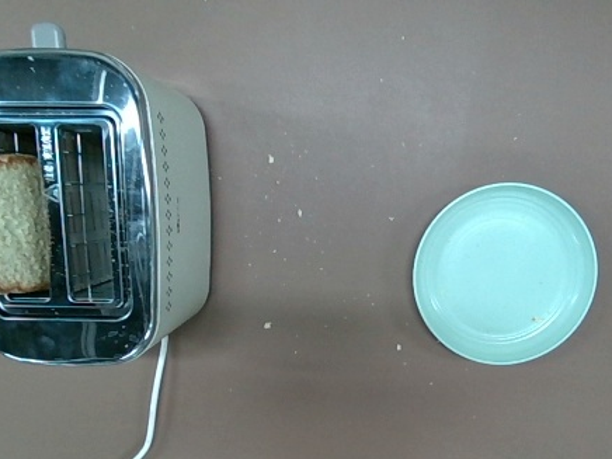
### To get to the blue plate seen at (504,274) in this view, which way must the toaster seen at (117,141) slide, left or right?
right

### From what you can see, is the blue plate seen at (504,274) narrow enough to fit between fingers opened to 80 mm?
Nope.

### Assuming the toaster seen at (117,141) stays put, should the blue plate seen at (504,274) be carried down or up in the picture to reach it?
up

